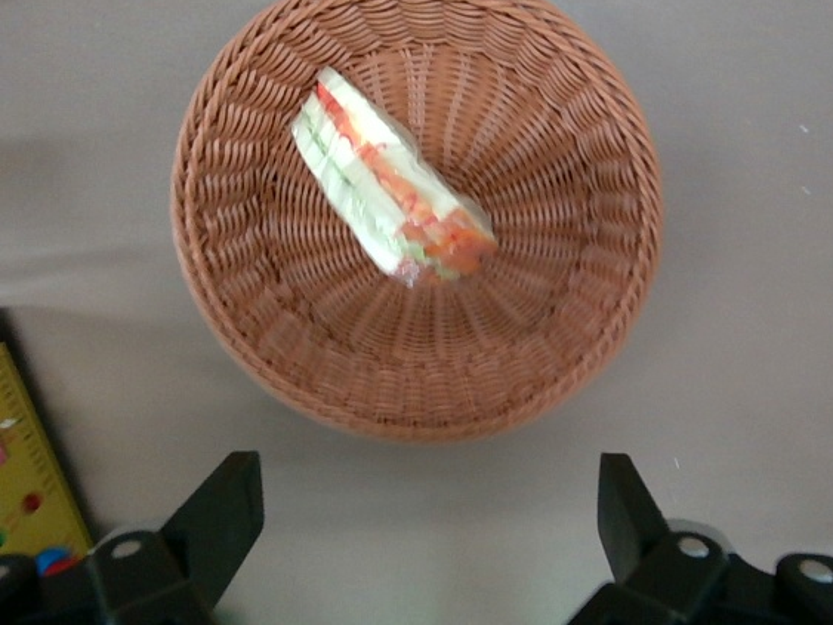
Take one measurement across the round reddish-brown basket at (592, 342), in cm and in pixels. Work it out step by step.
Physical span ≈ 28.5 cm
Edges: (172, 202), (660, 202)
Span in the image = 660 − 172 = 488 px
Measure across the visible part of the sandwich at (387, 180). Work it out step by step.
Physical span ≈ 5.3 cm
Edges: (345, 221), (417, 152)
Span in the image = √((417 − 345)² + (221 − 152)²) = 100 px
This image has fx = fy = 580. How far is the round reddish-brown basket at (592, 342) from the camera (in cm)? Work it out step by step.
Depth = focal length × physical span ÷ span in the image = 580 × 28.5 ÷ 488 = 33.9 cm
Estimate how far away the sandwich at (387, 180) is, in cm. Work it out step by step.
Depth = focal length × physical span ÷ span in the image = 580 × 5.3 ÷ 100 = 30.7 cm
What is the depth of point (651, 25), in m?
0.35
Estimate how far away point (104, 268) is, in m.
0.40
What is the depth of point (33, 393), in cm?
43.8
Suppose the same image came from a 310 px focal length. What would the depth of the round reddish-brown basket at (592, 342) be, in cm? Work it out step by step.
Depth = focal length × physical span ÷ span in the image = 310 × 28.5 ÷ 488 = 18.1 cm
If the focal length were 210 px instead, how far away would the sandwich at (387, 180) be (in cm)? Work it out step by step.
Depth = focal length × physical span ÷ span in the image = 210 × 5.3 ÷ 100 = 11.1 cm
